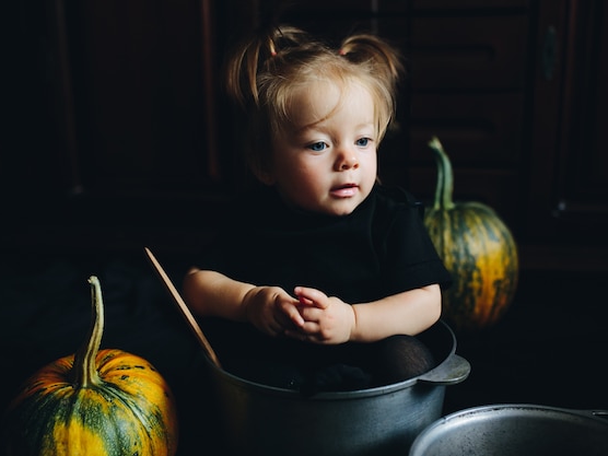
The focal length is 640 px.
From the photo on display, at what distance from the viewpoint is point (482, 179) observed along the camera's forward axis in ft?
4.64

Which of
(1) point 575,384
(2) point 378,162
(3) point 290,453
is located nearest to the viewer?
(3) point 290,453

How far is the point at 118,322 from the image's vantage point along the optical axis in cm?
130

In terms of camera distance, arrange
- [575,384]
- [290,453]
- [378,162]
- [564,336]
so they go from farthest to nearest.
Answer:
[378,162] > [564,336] > [575,384] > [290,453]

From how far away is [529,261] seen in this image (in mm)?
1410

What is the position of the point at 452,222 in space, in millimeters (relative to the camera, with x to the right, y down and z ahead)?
(273, -10, 1173)

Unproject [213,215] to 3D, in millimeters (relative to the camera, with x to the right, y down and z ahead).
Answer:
(-225, -30, 1597)

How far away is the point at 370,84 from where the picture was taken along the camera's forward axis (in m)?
0.84

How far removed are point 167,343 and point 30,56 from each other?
873 millimetres

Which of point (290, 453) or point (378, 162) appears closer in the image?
point (290, 453)

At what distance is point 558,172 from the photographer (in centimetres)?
138

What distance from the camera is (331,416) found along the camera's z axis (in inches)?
28.2

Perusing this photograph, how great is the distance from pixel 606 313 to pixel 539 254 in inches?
7.2

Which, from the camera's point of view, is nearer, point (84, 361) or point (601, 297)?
point (84, 361)

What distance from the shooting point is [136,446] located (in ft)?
2.47

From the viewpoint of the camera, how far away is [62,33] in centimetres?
157

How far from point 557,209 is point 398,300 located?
2.40 feet

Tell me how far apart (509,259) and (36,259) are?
4.10 feet

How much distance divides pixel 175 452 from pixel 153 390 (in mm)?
98

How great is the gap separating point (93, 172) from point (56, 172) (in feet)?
0.33

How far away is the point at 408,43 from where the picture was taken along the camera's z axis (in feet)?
4.52

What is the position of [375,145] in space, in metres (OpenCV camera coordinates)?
(0.10, -0.11, 0.87)
